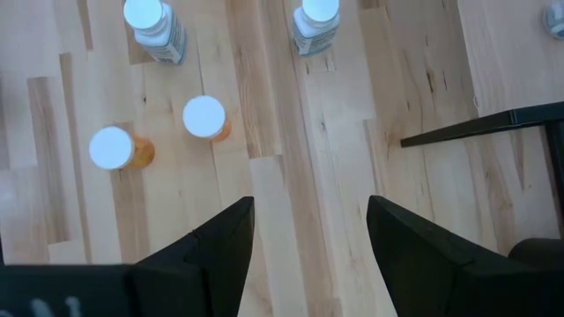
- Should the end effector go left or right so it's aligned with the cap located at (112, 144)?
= left
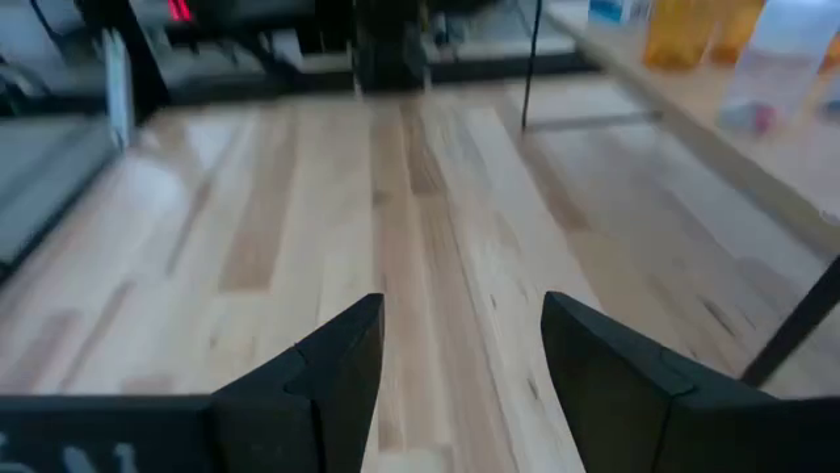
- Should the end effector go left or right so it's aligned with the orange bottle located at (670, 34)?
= right
